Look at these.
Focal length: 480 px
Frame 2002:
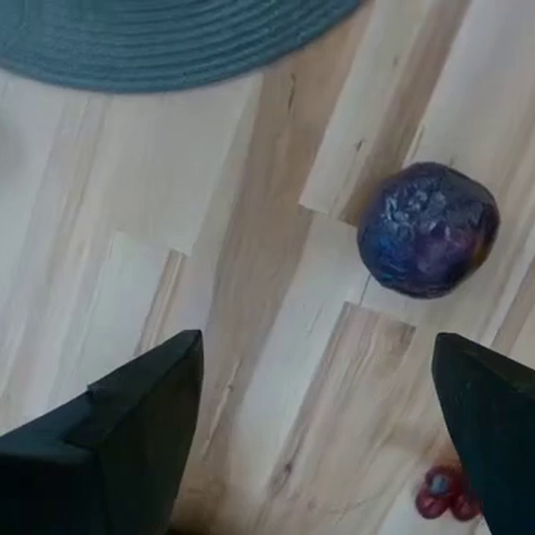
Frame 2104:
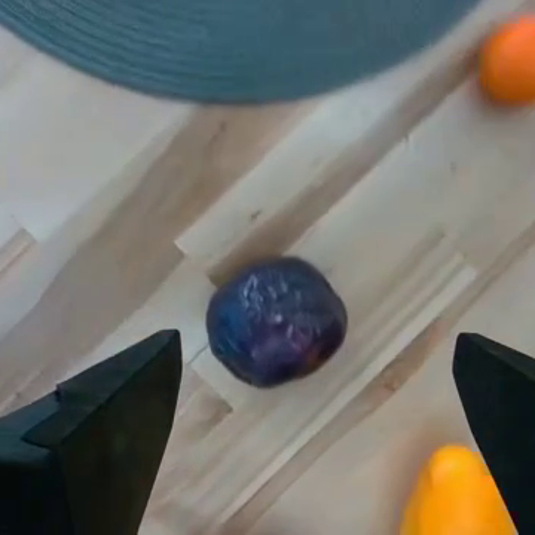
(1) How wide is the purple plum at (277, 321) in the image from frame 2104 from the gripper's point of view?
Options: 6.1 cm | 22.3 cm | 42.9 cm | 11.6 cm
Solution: 6.1 cm
